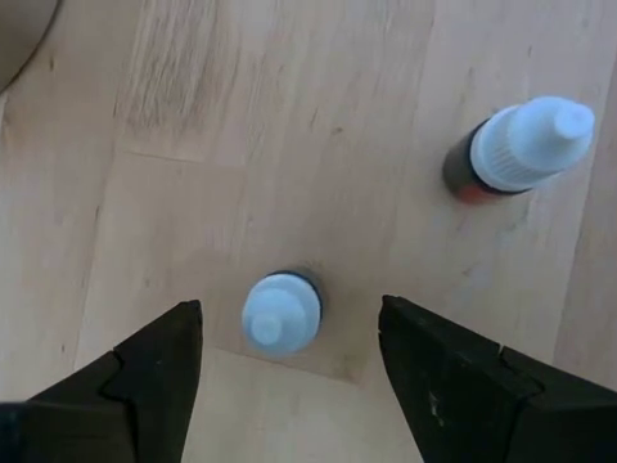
The range from the camera to the white cap located at [532, 140] is 8 cm.
